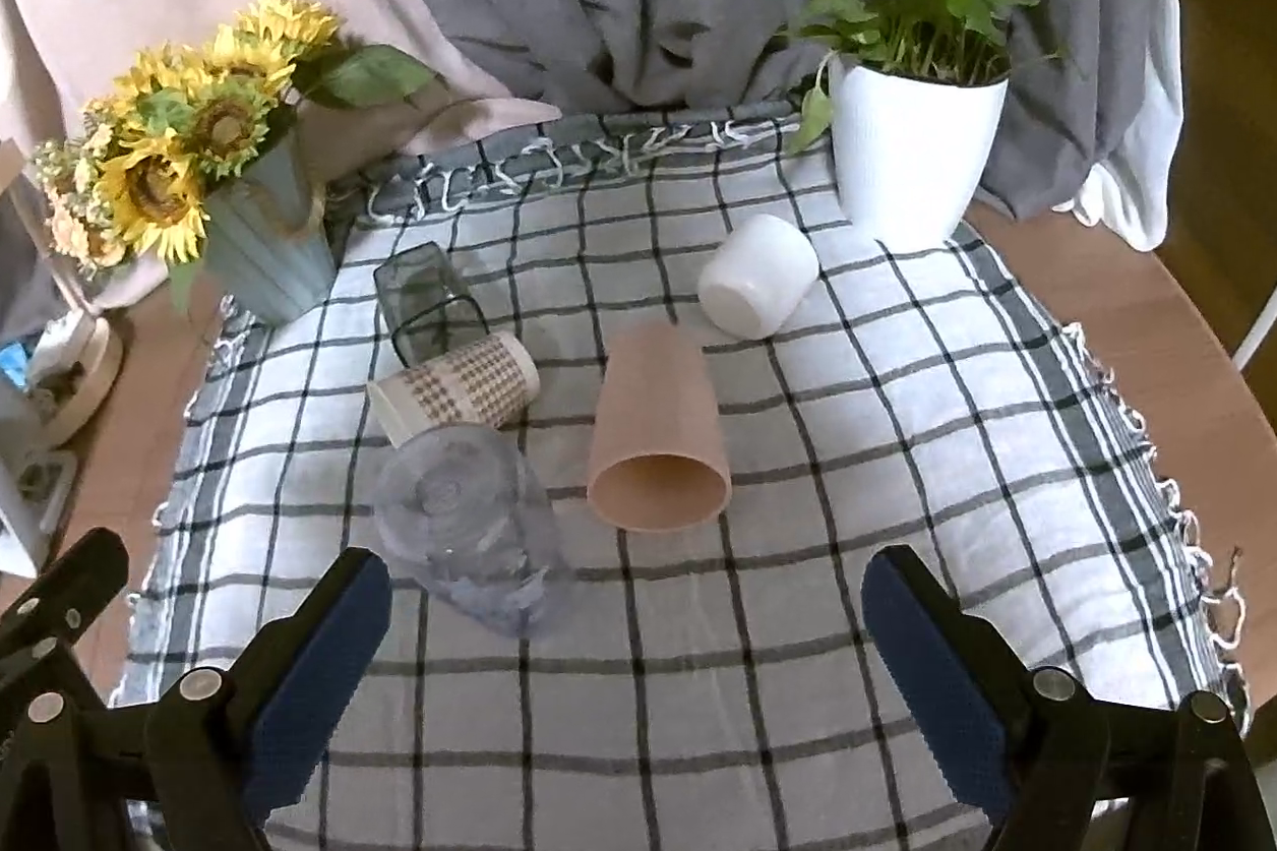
<question>Can you tell how far the checked cloth is from the camera in inches? A rough figure will do.</question>
<answer>10</answer>
<question>What's the distance between the white plant pot at pixel (912, 145) and the patterned paper cup at pixel (489, 379) in inches? A rough figure will do.</question>
<answer>13</answer>
<question>which one is more distant the sunflower pot at pixel (268, 255) or the patterned paper cup at pixel (489, 379)</question>
<answer>sunflower pot</answer>
